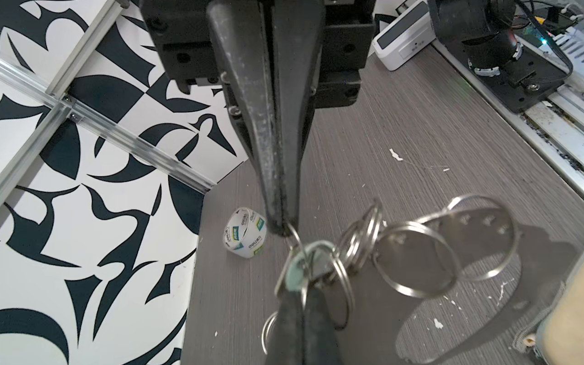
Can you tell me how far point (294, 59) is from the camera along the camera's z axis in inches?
4.22

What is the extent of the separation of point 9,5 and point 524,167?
93.7 cm

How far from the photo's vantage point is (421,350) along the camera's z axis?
36.8 centimetres

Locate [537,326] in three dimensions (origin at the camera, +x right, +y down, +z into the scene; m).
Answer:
(0.221, 0.119, 0.289)

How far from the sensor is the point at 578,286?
10.32 inches

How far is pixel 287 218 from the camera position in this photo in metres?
0.103

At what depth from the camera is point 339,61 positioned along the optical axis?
14.8 cm

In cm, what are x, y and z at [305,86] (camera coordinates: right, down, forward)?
(0.5, -3.3, 10.7)

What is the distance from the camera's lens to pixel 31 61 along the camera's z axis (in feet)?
2.221

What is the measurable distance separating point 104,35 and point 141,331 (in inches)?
23.11

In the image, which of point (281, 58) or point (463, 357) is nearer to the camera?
point (281, 58)

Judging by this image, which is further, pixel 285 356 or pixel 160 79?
pixel 160 79

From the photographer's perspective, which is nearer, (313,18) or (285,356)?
(285,356)

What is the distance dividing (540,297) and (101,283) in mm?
722

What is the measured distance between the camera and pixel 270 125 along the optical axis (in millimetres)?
105

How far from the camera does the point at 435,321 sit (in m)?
0.370

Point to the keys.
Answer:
(296, 271)

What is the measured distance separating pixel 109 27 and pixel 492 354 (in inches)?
31.87
